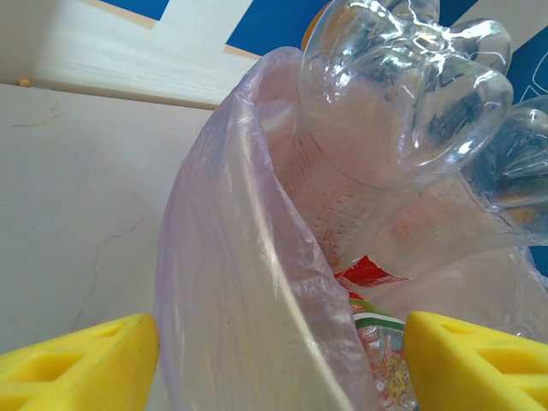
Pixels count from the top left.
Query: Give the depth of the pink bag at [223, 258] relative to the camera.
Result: 9.5 cm
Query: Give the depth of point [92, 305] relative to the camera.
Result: 32.8 cm
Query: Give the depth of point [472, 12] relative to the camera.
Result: 58.4 cm
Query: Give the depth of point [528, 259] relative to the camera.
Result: 24.8 cm
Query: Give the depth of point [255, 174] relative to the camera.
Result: 9.4 cm
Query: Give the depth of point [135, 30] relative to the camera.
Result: 45.9 cm
